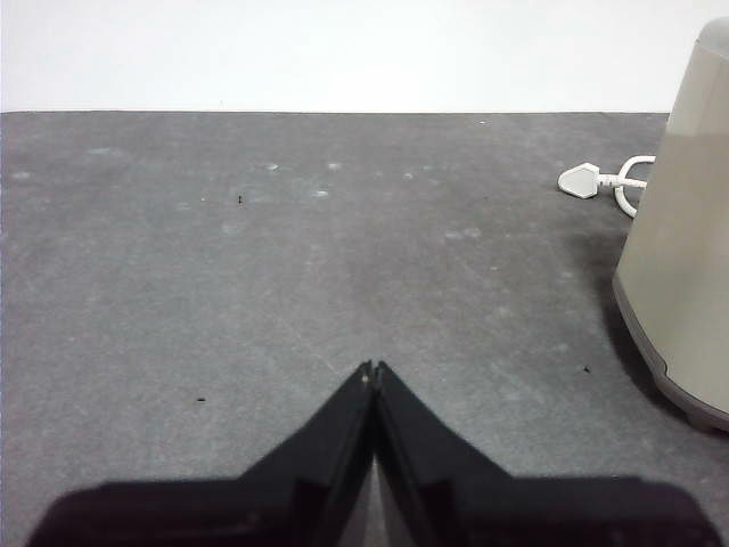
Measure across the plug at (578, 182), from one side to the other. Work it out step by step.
Real span: about 3.0 cm
Edge pixels: (578, 165), (578, 196)
Span in pixels = 196 - 165 = 31 px
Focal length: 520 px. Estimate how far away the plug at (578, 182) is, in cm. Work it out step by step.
Distance from the camera = focal length * real span / span in pixels = 520 * 3.0 / 31 = 50.3 cm
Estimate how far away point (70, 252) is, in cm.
38.9
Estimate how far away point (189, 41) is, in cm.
66.0
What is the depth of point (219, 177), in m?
0.519
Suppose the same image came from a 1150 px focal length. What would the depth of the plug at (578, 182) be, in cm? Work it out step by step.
Distance from the camera = focal length * real span / span in pixels = 1150 * 3.0 / 31 = 111.3 cm
